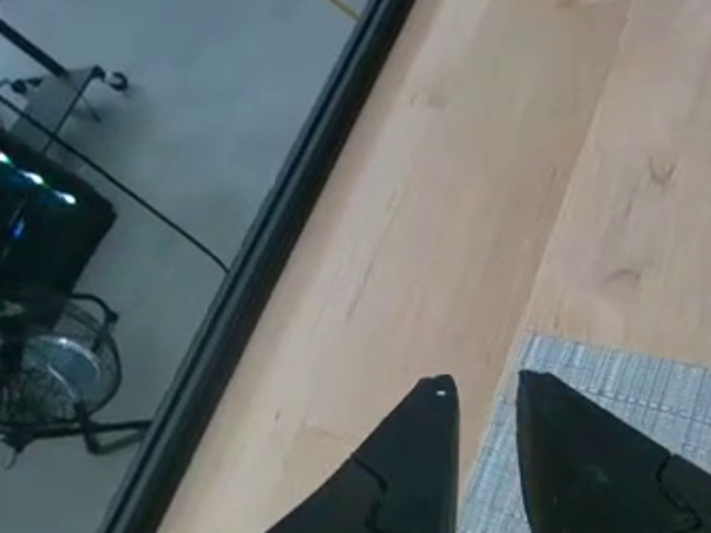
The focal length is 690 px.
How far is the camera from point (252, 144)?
208.8 cm

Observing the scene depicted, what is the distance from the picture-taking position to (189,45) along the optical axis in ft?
8.749

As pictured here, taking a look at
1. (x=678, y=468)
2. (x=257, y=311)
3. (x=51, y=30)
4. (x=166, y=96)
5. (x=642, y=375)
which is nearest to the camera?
(x=678, y=468)

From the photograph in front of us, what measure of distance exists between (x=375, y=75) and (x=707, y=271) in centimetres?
25.3

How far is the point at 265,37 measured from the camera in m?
2.369

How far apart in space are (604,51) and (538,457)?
12.01 inches

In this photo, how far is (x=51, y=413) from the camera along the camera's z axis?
1687mm

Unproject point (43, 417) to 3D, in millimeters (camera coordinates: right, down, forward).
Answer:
(-726, 355, 1667)

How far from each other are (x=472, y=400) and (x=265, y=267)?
15.8 centimetres

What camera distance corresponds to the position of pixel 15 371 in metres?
1.637

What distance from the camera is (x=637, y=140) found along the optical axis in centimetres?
30.4

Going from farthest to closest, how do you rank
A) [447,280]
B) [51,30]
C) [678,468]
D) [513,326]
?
1. [51,30]
2. [447,280]
3. [513,326]
4. [678,468]

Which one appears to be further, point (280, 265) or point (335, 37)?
point (335, 37)

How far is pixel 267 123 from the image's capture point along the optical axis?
6.893 ft

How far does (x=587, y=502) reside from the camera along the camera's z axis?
70mm

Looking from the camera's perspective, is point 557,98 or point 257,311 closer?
point 557,98

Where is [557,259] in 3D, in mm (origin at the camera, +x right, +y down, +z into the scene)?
(90, -3, 299)

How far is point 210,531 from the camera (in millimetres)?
340

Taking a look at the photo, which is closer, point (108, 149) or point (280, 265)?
point (280, 265)

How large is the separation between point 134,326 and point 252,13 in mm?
1228

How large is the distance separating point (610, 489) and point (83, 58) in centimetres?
350.8

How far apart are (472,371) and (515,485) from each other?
2.15 inches

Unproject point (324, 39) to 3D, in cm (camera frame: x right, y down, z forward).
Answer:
(-9.0, -70.7, 215.0)
